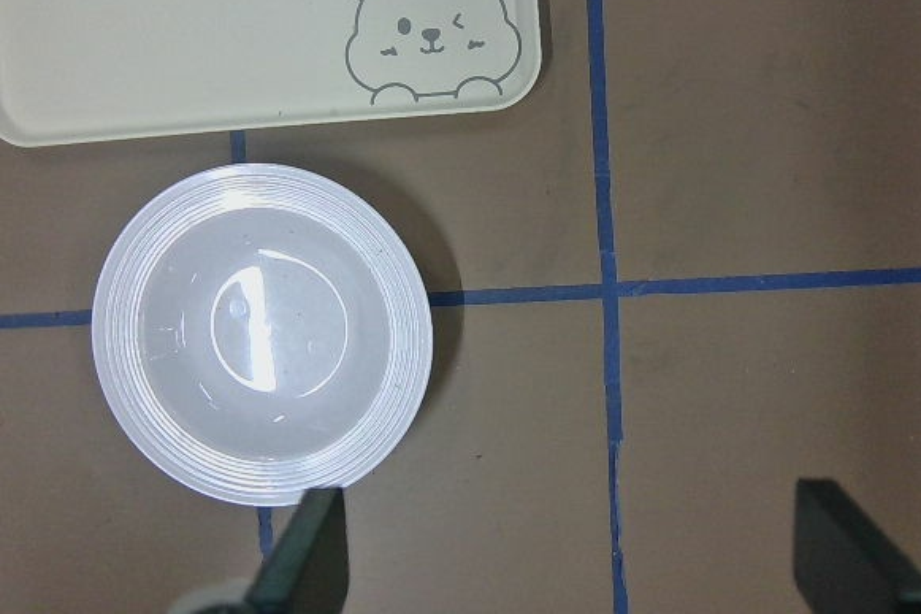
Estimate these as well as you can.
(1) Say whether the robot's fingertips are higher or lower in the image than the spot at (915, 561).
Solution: higher
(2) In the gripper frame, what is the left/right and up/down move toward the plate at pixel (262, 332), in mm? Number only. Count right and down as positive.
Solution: -182, 48
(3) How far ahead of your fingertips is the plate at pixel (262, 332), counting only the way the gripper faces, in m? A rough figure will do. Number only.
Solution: 0.34
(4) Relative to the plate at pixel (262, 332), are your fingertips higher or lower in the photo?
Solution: lower
